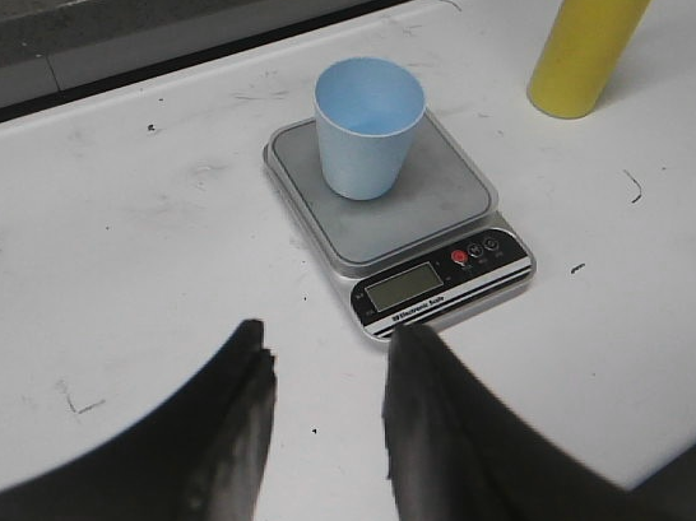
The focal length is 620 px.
Is the cup narrow enough for fingers limited to a 8 cm opening?
A. Yes
B. No

A. Yes

Is the cup down or up from the scale seen at (426, 251) as it appears in the image?
A. up
B. down

A. up

